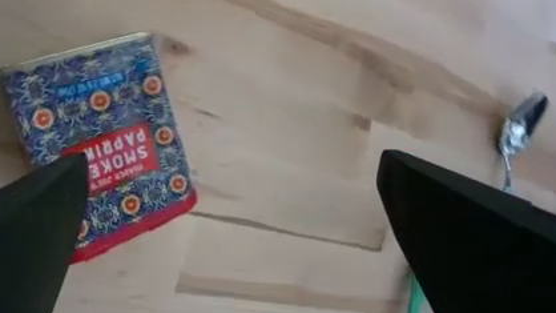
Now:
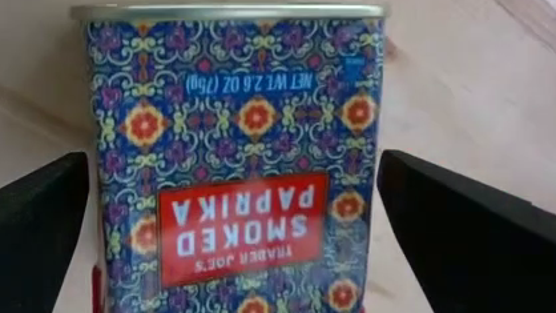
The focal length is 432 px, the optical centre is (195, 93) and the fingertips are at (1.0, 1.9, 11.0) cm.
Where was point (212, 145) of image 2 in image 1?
[81, 120]
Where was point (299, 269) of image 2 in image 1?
[149, 175]
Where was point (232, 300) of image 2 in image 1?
[117, 200]
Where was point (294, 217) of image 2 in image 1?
[138, 148]
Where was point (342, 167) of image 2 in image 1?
[154, 115]
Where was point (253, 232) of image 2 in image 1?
[118, 161]
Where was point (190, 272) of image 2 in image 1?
[90, 190]
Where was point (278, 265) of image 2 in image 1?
[137, 176]
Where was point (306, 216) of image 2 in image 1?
[144, 146]
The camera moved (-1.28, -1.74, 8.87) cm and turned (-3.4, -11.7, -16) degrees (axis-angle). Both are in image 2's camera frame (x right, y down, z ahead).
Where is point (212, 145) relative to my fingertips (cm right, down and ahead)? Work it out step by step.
In image 1: (81, 120)
Lens distortion: small
Corrected for the turn = (81, 120) rotated by (3.4, 11.7, 16) degrees = (171, 75)
Parallax in y = 75 − 145 = -70 px
Pixels from centre = 75 − 93 = -18 px
Depth = (focal length × move down − pixels from centre × move ahead) ÷ parallax = (432 × (-1.74) − (-18) × 8.87) ÷ (-70) = (-751.68 − (-159.66)) ÷ (-70) = -592.02 ÷ (-70) = 8.5 cm
Right of the camera = (x − centre x) × depth ÷ focal length = (212 − 195) × 8.5 ÷ 432 = 0.3 cm
Down from the camera = (y − centre y) × depth ÷ focal length = (145 − 93) × 8.5 ÷ 432 = 1.0 cm
Offset = (right, down, depth) − fingertips = (0.3, 1.0, 8.5) − (1.0, 1.9, 11.0) = (-0.7, -0.9, -2.5) cm
Between the fingers? maybe
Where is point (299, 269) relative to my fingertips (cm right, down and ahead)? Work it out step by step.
In image 1: (149, 175)
Lens distortion: small
Corrected for the turn = (149, 175) rotated by (3.4, 11.7, 16) degrees = (219, 145)
Parallax in y = 145 − 269 = -124 px
Pixels from centre = 145 − 93 = 52 px
Depth = (focal length × move down − pixels from centre × move ahead) ÷ parallax = (432 × (-1.74) − 52 × 8.87) ÷ (-124) = (-751.68 − 461.24) ÷ (-124) = -1212.92 ÷ (-124) = 9.8 cm
Right of the camera = (x − centre x) × depth ÷ focal length = (299 − 195) × 9.8 ÷ 432 = 2.4 cm
Down from the camera = (y − centre y) × depth ÷ focal length = (269 − 93) × 9.8 ÷ 432 = 4.0 cm
Offset = (right, down, depth) − fingertips = (2.4, 4.0, 9.8) − (1.0, 1.9, 11.0) = (1.4, 2.1, -1.2) cm
Between the fingers? maybe
